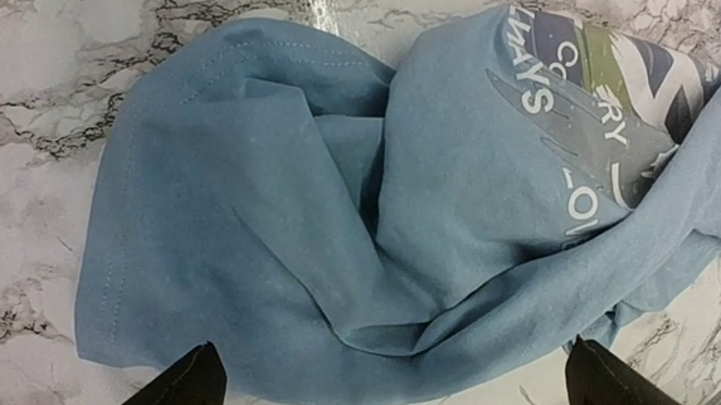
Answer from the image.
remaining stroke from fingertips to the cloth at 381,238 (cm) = 6
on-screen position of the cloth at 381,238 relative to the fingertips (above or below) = above
